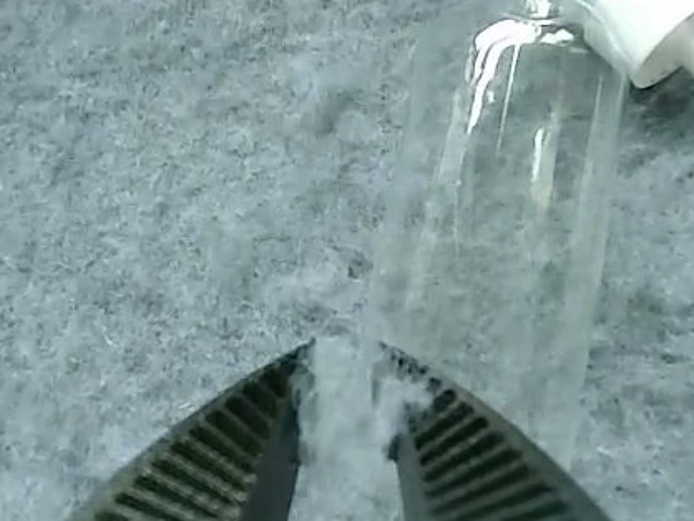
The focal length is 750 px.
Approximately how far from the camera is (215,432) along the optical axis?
10.9cm

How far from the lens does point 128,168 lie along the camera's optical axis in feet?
0.627

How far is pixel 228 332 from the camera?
174mm

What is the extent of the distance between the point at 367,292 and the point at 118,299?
0.062m

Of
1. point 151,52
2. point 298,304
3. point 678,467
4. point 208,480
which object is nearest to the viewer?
point 208,480

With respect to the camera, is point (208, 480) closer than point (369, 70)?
Yes

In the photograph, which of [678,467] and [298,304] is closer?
[678,467]

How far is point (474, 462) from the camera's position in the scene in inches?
4.08

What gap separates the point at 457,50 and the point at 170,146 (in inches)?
2.94

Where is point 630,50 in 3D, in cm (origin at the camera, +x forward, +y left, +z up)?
(15.2, -5.7, 4.2)

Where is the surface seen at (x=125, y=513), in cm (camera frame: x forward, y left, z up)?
(9.3, 2.7, -3.1)

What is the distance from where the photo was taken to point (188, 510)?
0.310ft

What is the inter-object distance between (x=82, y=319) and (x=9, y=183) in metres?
0.045

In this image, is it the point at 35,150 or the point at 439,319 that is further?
the point at 35,150

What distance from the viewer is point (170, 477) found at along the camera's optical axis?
100 millimetres

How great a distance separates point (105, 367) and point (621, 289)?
11.9cm

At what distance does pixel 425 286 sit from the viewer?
0.166m

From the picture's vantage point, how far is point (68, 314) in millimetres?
186

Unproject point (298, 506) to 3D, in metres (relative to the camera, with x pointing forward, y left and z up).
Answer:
(0.161, 0.011, -0.053)

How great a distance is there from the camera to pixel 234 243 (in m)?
0.179

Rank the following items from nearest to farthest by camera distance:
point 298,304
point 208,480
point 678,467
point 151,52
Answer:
point 208,480 < point 678,467 < point 298,304 < point 151,52

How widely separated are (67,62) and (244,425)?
0.135 meters
